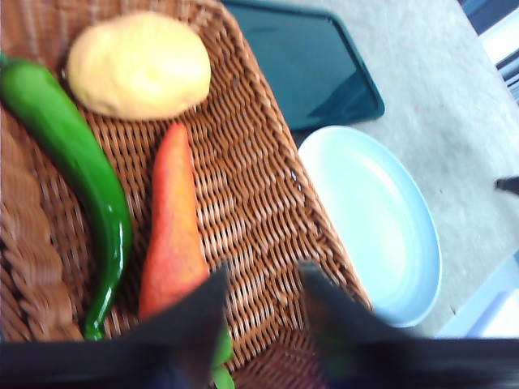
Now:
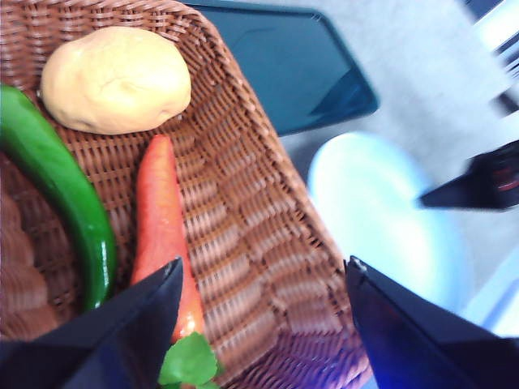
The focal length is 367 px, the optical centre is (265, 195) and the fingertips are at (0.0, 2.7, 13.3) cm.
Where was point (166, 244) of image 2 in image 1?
[181, 231]
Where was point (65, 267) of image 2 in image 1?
[80, 247]
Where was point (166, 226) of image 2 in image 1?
[182, 213]
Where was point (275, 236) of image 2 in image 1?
[282, 231]
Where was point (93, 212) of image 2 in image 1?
[113, 194]
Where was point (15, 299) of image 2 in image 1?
[37, 272]
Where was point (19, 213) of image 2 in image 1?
[39, 190]
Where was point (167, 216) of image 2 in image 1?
[183, 204]
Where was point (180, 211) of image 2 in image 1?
[194, 200]
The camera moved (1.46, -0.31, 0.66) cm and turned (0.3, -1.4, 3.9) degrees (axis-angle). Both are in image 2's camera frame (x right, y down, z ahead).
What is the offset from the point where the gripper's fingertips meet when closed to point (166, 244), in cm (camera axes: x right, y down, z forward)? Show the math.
Match in image 1: (181, 231)
Lens distortion: small
With the camera's turn undone = (181, 231) rotated by (-0.3, 1.4, -3.9) degrees = (193, 238)
Parallax in x = 193 − 166 = 27 px
Pixels from centre = 193 − 265 = -72 px
Depth = (focal length × move right − pixels from centre × move ahead) ÷ parallax = (367 × 1.46 − (-72) × 0.66) ÷ 27 = (535.82 − (-47.52)) ÷ 27 = 583.34 ÷ 27 = 21.6 cm
Right of the camera = (x − centre x) × depth ÷ focal length = (166 − 265) × 21.6 ÷ 367 = -5.8 cm
Down from the camera = (y − centre y) × depth ÷ focal length = (244 − 195) × 21.6 ÷ 367 = 2.9 cm
From the fingertips = (right, down, depth) − fingertips = (-5.8, 2.9, 21.6) − (0.0, 2.7, 13.3) = (-5.8, 0.2, 8.3) cm
If I closed now, would that point be between the fingertips? no
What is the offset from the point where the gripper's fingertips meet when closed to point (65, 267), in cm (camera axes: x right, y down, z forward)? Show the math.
Match in image 1: (80, 247)
Lens distortion: small
With the camera's turn undone = (80, 247) rotated by (-0.3, 1.4, -3.9) degrees = (95, 260)
Parallax in x = 95 − 65 = 30 px
Pixels from centre = 95 − 265 = -170 px
Depth = (focal length × move right − pixels from centre × move ahead) ÷ parallax = (367 × 1.46 − (-170) × 0.66) ÷ 30 = (535.82 − (-112.2)) ÷ 30 = 648.02 ÷ 30 = 21.6 cm
Right of the camera = (x − centre x) × depth ÷ focal length = (65 − 265) × 21.6 ÷ 367 = -11.8 cm
Down from the camera = (y − centre y) × depth ÷ focal length = (267 − 195) × 21.6 ÷ 367 = 4.2 cm
From the fingertips = (right, down, depth) − fingertips = (-11.8, 4.2, 21.6) − (0.0, 2.7, 13.3) = (-11.8, 1.5, 8.3) cm
If I closed now, would that point be between the fingertips? no
